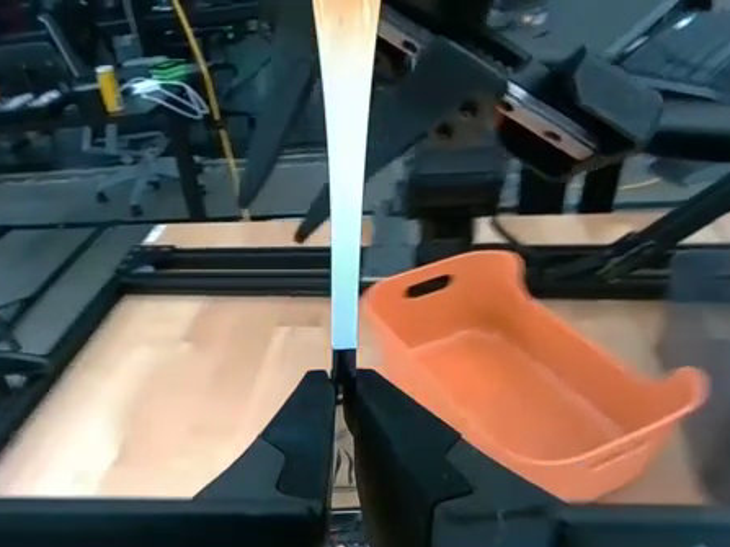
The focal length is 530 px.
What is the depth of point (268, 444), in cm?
7.1
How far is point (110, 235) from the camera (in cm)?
272.3
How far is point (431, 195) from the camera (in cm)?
47.7
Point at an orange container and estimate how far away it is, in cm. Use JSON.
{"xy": [569, 417], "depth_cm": 39.2}
